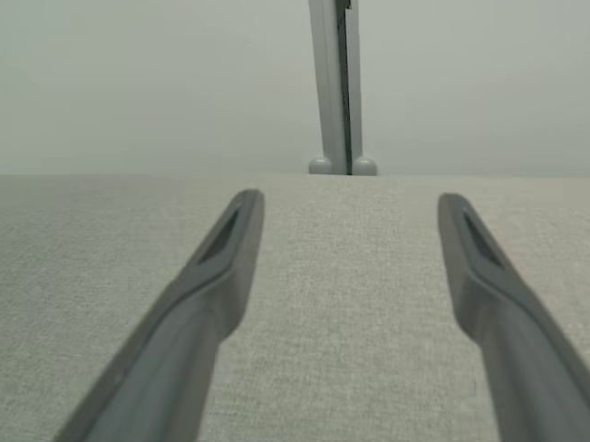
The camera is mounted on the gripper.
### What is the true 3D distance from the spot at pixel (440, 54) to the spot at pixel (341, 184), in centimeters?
30.0cm

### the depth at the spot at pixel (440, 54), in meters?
0.567m

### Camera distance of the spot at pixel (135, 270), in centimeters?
30.6cm

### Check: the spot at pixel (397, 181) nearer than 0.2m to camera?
no

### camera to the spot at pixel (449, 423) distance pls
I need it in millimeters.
190mm

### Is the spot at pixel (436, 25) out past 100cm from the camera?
no

